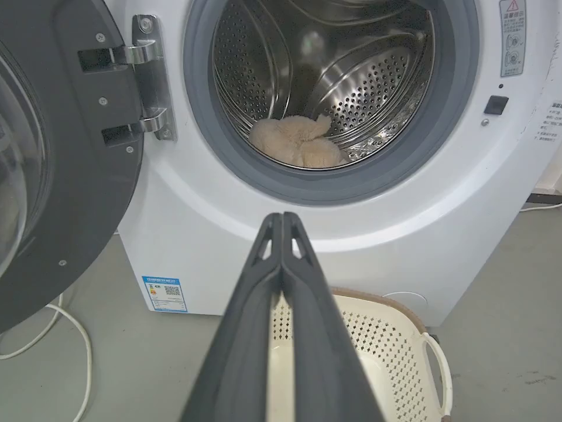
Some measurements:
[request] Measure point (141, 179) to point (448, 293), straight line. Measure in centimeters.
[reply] Best guess: 55.3 centimeters.
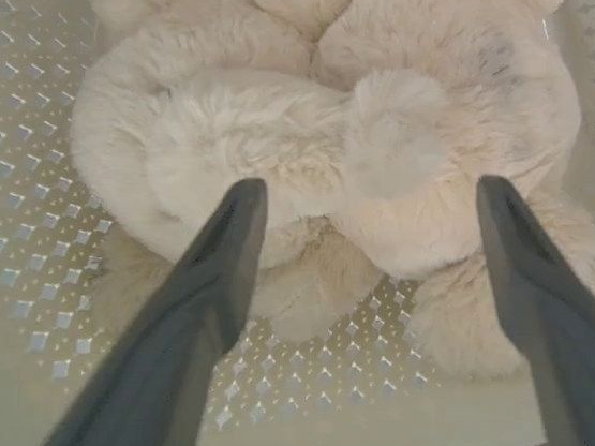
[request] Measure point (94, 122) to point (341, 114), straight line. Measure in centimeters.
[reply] Best guess: 9.7 centimeters.
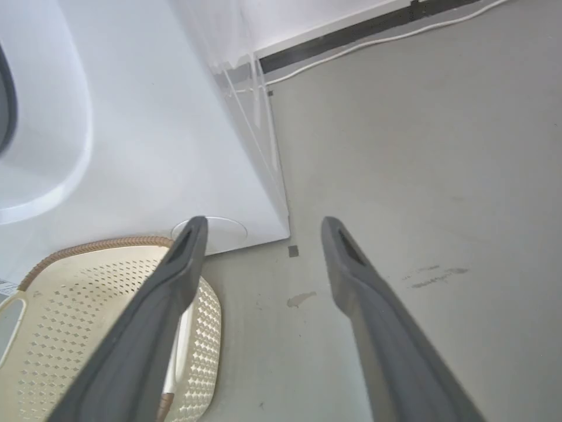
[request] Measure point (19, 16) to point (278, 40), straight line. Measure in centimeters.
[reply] Best guess: 65.1 centimeters.
